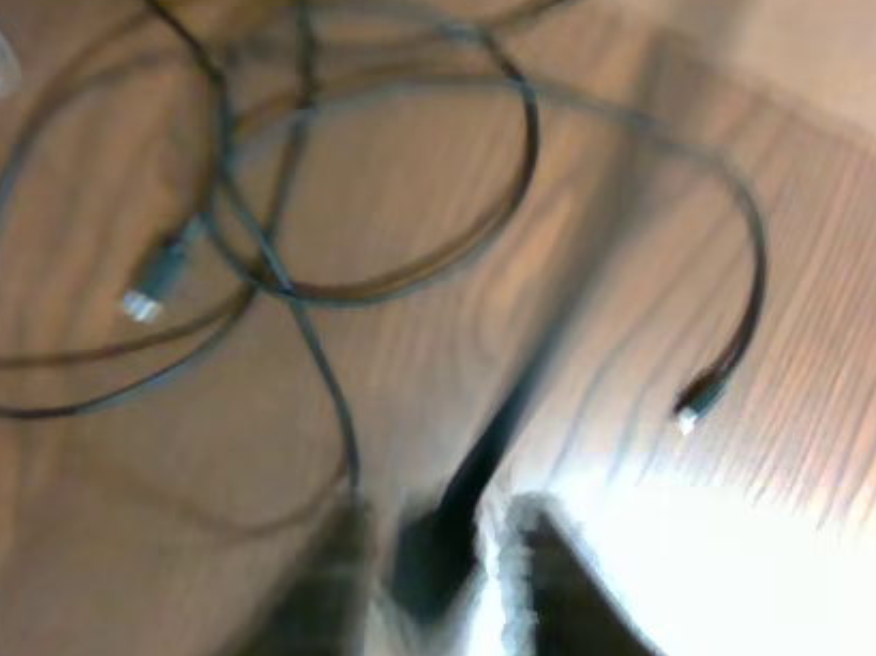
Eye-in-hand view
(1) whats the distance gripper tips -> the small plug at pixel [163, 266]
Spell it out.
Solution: eleven inches
